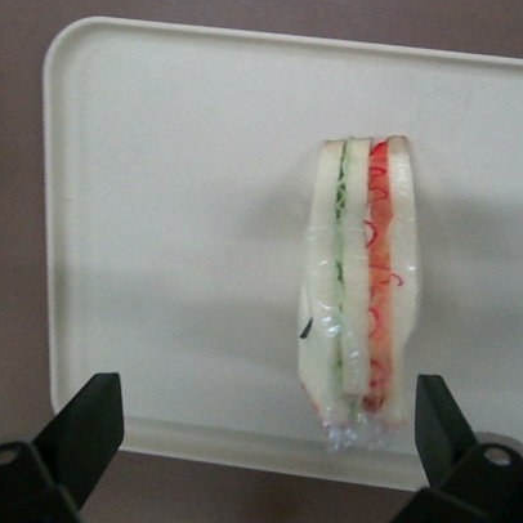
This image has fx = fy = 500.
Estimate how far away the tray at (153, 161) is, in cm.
31.0
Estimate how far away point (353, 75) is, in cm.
27.1
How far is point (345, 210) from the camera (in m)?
0.247
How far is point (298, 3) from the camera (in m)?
0.266
